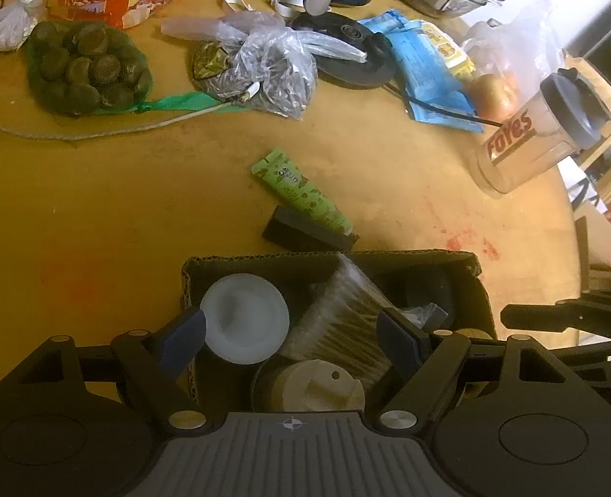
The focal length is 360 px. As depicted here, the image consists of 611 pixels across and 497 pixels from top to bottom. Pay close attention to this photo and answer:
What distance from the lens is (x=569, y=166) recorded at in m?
0.64

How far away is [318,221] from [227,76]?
0.561 feet

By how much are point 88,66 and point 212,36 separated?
0.13 meters

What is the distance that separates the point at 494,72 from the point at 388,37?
20.5 cm

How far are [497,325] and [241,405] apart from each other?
29.1 cm

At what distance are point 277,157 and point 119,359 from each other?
0.26m

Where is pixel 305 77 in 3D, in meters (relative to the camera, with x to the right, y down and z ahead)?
(0.001, -0.176, 0.341)

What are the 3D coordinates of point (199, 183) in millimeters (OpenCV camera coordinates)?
(-91, -56, 296)

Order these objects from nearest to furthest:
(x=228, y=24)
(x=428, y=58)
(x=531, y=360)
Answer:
(x=531, y=360), (x=228, y=24), (x=428, y=58)

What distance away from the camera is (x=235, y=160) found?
1.034ft

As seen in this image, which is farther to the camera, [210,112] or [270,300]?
[210,112]

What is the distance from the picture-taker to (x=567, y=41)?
0.88m

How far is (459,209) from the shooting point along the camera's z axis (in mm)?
395

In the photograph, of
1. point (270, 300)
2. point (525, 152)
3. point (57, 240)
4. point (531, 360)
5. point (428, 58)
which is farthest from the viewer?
point (428, 58)

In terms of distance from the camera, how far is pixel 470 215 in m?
0.40

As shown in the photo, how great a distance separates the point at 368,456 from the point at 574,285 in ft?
1.89

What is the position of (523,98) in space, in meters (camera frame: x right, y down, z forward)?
(0.360, -0.239, 0.467)

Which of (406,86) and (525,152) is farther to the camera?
(406,86)

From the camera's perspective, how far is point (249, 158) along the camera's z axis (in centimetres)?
32.1

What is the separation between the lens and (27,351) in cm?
20.2

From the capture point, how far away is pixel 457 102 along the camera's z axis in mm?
449

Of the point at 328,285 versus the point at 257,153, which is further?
the point at 257,153

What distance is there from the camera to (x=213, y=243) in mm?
283
